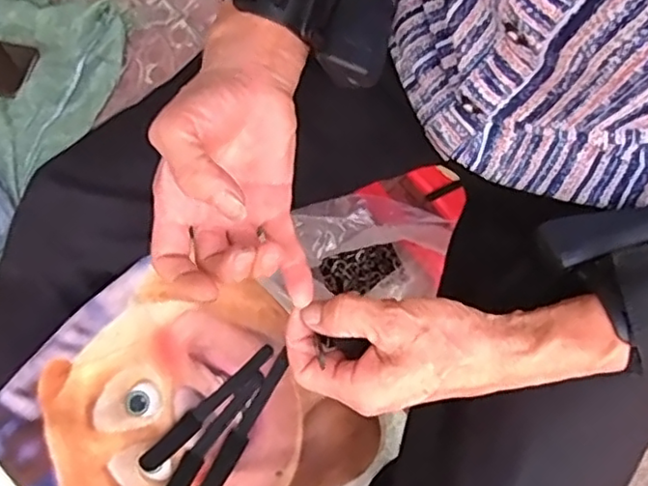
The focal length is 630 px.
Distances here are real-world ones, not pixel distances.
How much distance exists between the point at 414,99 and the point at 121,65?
604mm

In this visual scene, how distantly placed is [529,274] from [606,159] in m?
0.083

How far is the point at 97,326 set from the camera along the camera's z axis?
53.9cm

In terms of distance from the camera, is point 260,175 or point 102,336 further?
point 102,336

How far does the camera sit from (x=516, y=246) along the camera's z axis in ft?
1.397

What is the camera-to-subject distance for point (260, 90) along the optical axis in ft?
1.103

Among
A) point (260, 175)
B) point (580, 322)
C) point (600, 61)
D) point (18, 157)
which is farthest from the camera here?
point (18, 157)

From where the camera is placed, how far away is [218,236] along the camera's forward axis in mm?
353

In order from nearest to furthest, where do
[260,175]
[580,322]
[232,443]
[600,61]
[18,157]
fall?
[600,61], [580,322], [260,175], [232,443], [18,157]

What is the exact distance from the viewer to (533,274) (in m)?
0.391

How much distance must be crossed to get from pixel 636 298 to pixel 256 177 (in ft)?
0.673

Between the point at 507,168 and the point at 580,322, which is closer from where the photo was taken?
the point at 580,322

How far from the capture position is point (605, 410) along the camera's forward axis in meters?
0.328

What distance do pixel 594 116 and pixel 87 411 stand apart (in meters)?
0.447

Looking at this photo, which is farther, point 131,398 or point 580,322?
point 131,398

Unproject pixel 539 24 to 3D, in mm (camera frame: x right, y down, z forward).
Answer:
(87, -88, 251)

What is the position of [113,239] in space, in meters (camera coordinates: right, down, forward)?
(-0.174, -0.003, 0.530)

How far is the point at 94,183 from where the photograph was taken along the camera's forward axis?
51.0cm

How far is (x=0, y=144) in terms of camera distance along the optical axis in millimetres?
819

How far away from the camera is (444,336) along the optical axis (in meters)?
0.314

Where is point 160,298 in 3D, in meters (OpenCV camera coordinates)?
(-0.138, 0.046, 0.540)

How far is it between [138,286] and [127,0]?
0.538 m

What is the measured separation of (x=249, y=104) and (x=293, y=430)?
11.40 inches
